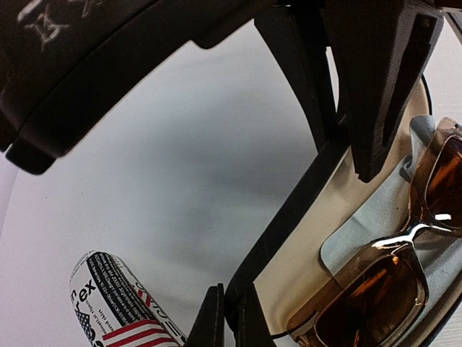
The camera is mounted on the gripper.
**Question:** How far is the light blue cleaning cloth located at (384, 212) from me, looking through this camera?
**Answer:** about 100 mm

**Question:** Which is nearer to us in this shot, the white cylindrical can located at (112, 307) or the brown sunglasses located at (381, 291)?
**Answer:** the brown sunglasses

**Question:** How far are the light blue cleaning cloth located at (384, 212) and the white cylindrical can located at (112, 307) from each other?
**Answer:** about 178 mm

